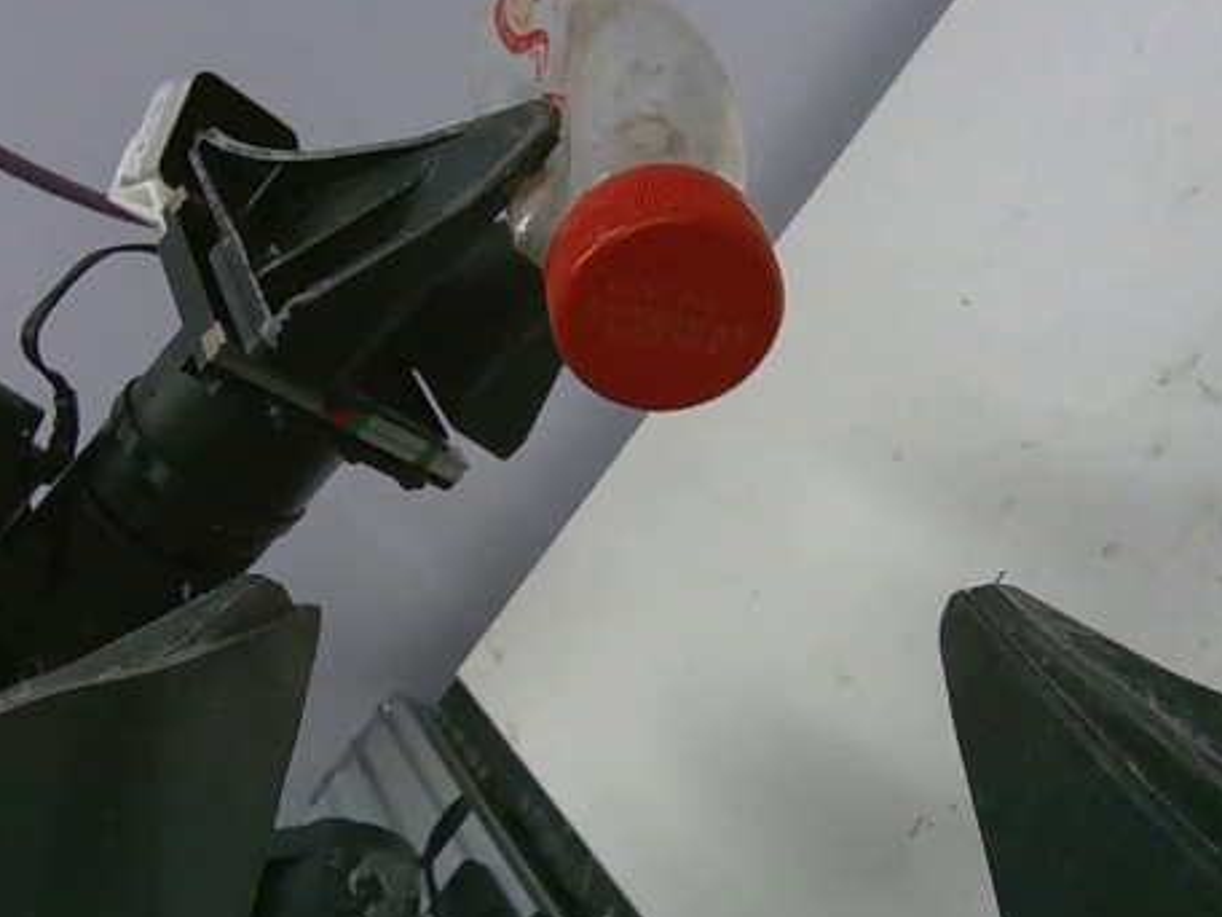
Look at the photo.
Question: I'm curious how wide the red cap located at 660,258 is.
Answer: Roughly 3.8cm.

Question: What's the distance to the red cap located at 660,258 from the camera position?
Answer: Roughly 18.9cm.

